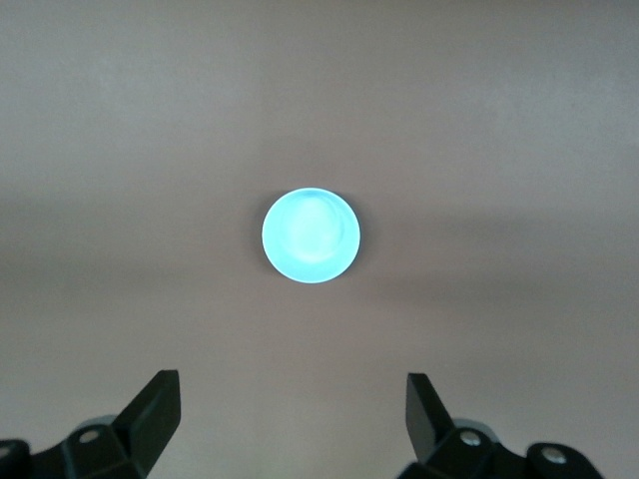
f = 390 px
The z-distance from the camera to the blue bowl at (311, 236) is 516 mm.
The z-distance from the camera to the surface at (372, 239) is 522 mm.
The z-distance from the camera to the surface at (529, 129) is 485 mm.
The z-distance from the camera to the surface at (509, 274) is 534 mm.
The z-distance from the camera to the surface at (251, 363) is 570 mm.
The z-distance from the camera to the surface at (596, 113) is 480 mm.
